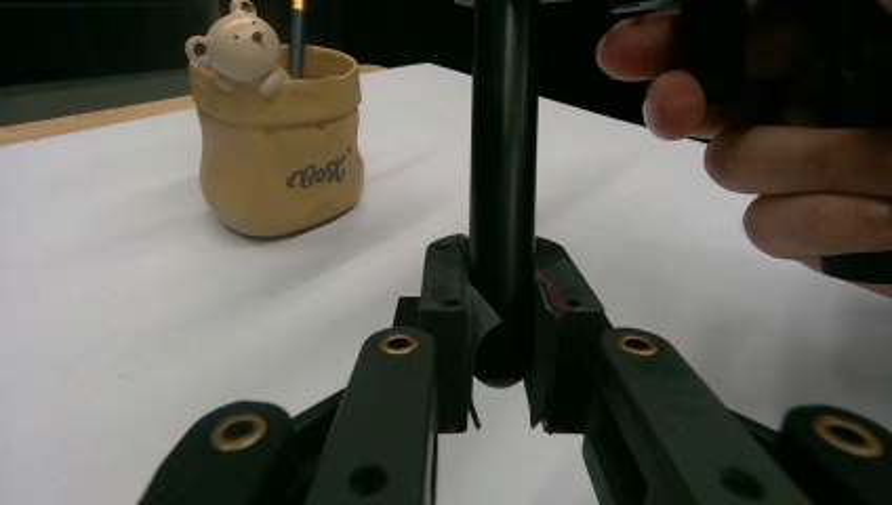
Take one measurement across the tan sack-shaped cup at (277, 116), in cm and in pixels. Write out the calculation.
Real span ~ 7.2 cm
Edges: (200, 125), (357, 108)
Span in the image = sqrt((357 - 200)**2 + (125 - 108)**2) = 158 px
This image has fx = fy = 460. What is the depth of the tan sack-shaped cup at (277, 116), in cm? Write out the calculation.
Depth = focal length * real span / span in the image = 460 * 7.2 / 158 = 21.0 cm
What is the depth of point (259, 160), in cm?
20.6
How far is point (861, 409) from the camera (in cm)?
17.4
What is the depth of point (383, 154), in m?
0.328
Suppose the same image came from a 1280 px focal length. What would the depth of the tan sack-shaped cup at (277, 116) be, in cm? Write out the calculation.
Depth = focal length * real span / span in the image = 1280 * 7.2 / 158 = 58.3 cm
